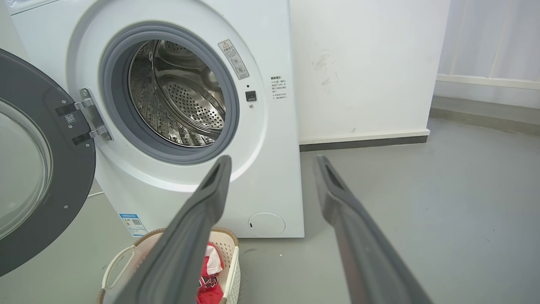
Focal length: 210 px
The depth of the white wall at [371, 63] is 94.5 centimeters.
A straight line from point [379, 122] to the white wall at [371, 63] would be 29.8 centimeters long.
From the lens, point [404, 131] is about 108.1 centimeters away.
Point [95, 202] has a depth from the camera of 103.3 centimeters.
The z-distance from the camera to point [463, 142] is 103.5 centimeters.
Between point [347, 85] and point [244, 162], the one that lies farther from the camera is point [347, 85].
